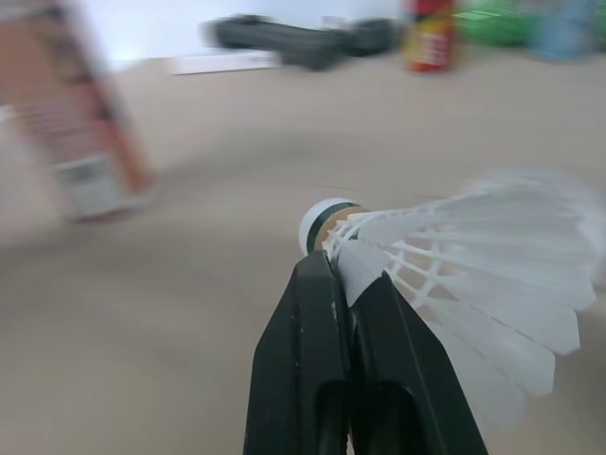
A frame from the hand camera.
Between the surface at [315, 218] and the surface at [404, 72], the distance is 37.3 centimeters.
Measured from the camera, the farther of the surface at [315, 218] and the surface at [438, 350] is the surface at [315, 218].
The depth at the surface at [85, 213] is 27.8 centimeters.
